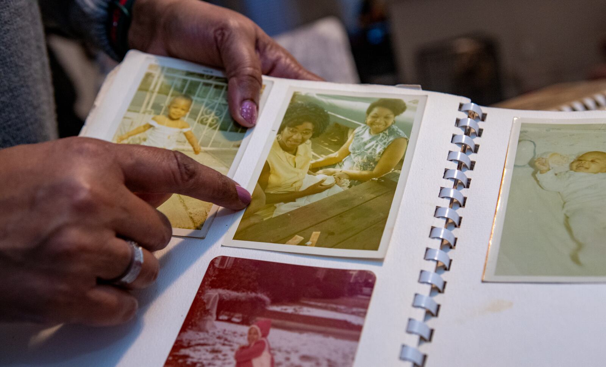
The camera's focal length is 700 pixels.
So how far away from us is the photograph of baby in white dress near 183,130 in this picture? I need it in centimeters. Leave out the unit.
42.4
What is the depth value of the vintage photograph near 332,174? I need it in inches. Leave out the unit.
15.2
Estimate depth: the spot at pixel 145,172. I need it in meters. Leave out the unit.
0.349
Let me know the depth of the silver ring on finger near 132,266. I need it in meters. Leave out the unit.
0.339
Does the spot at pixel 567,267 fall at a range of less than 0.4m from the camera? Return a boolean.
True
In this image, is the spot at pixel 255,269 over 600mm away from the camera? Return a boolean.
False
